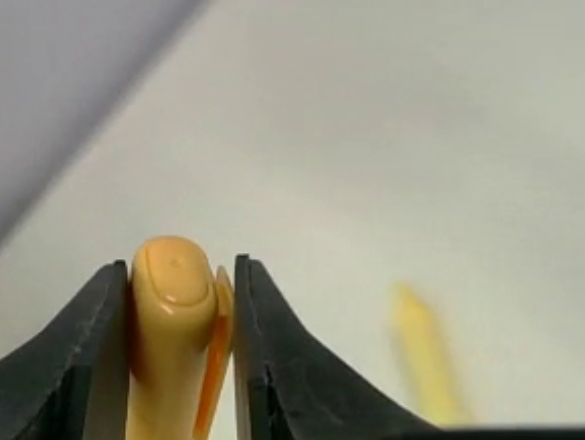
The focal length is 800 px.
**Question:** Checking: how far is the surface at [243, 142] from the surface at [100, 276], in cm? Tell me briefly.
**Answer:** The surface at [243, 142] and the surface at [100, 276] are 43.9 cm apart.

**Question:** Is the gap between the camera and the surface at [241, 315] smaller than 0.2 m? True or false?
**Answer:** true

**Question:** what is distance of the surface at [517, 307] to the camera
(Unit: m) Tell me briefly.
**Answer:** The camera is separated from the surface at [517, 307] by 0.389 m.

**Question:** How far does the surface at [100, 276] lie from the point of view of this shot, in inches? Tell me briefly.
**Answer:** The depth of the surface at [100, 276] is 5.3 in.

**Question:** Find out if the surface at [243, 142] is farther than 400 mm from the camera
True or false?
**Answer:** true

